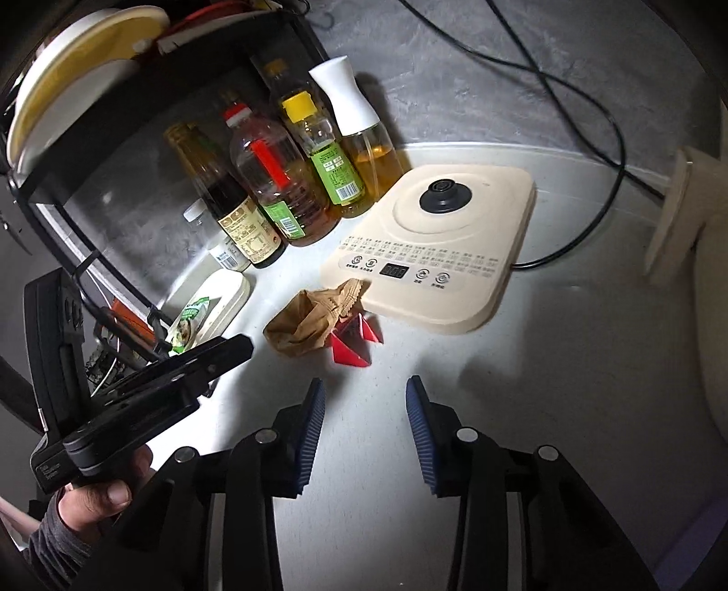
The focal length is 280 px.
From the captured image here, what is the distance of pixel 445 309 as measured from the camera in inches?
7.40

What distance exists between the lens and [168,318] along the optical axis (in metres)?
0.380

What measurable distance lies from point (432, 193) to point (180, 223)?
15.21 inches

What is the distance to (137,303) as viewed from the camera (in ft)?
1.131

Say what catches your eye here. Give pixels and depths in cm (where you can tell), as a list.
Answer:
- brown wrapper [314, 323]: 23.4 cm
- black rack [85, 155]

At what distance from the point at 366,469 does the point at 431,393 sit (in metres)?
0.070

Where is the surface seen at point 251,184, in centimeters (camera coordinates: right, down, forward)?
(-14.4, -16.2, 31.0)

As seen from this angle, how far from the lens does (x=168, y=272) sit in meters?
0.381

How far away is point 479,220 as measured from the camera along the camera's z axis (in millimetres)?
226

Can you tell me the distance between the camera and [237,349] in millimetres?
171

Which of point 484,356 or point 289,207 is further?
point 289,207

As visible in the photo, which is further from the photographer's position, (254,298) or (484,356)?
(254,298)

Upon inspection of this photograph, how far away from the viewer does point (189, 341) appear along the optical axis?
0.322 m

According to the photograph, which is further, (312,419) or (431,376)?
(431,376)

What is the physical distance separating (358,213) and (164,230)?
1.034ft

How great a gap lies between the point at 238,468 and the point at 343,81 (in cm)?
35.3

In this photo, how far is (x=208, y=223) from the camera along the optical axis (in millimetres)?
361

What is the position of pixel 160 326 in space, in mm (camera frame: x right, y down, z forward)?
(-271, 21, 300)
